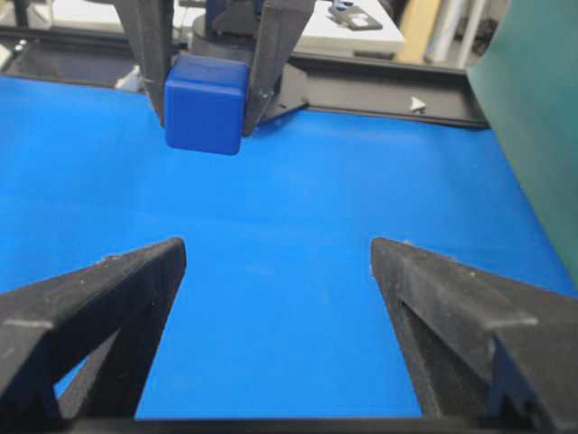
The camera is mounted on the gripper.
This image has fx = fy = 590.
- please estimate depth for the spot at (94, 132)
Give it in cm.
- It's about 66.9 cm away.
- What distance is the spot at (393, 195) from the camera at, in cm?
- It's 66.4 cm away.
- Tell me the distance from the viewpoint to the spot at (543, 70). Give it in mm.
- Depth: 712 mm.
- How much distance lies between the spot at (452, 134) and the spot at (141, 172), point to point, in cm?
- About 41.3 cm, straight-line.
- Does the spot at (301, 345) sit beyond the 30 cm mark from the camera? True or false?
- true
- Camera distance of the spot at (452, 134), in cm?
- Roughly 78.5 cm.
